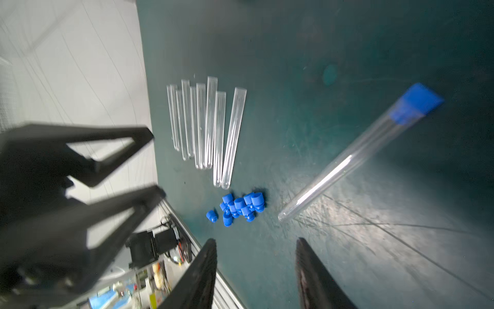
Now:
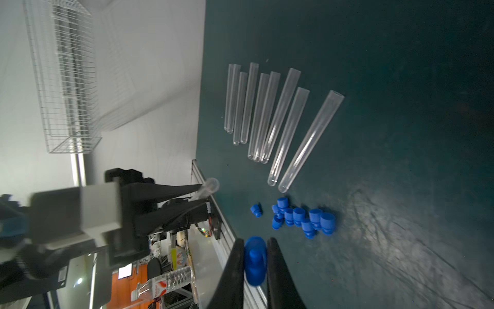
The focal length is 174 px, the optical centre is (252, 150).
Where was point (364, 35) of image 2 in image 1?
[247, 39]
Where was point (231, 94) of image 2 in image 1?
[173, 114]
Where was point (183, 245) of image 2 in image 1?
[162, 286]
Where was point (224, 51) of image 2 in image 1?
[161, 76]
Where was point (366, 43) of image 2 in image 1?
[249, 45]
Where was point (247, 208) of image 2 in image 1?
[205, 216]
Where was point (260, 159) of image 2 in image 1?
[205, 166]
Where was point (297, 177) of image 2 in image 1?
[233, 170]
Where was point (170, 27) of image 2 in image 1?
[103, 63]
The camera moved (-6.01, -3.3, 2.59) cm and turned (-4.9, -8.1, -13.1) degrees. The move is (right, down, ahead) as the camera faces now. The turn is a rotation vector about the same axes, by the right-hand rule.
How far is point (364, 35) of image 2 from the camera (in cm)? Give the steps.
Same point in image 1: (247, 39)
Lens distortion: small, but non-square pixels can throw off triangulation
Depth by eye ≈ 17.9 cm
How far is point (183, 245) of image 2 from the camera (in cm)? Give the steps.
Same point in image 1: (162, 286)
Lens distortion: small, but non-square pixels can throw off triangulation
Depth by eye ≈ 89.5 cm
